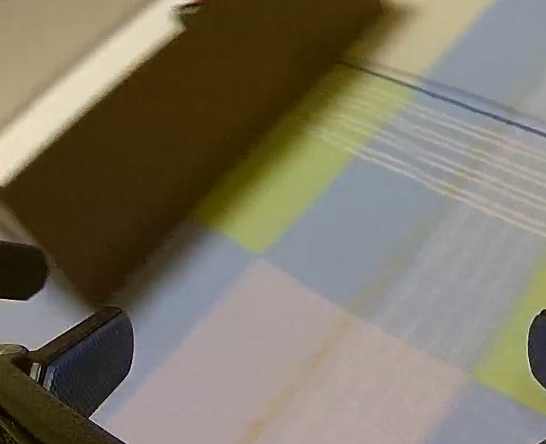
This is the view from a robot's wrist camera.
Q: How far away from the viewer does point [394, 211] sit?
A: around 379 millimeters
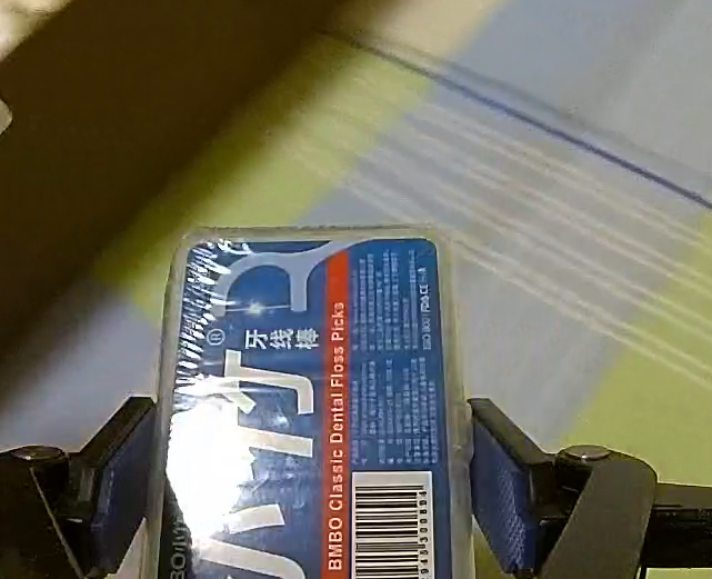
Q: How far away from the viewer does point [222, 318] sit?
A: around 132 millimeters
